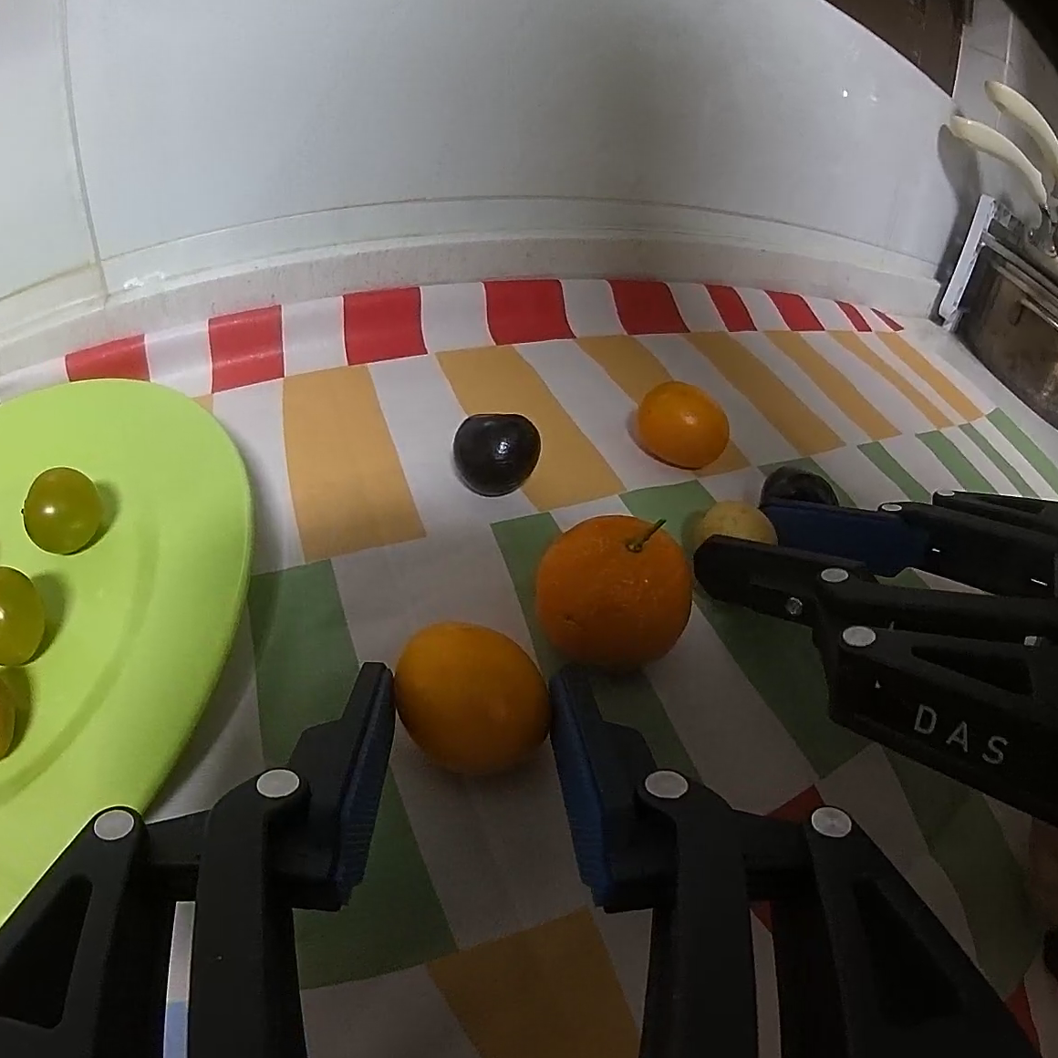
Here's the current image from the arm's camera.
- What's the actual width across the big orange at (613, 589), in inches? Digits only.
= 1.5
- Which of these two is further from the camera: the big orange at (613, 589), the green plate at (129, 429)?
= green plate
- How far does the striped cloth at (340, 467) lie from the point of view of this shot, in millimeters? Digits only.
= 192
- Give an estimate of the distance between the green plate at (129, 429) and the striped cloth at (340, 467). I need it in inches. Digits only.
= 3.3
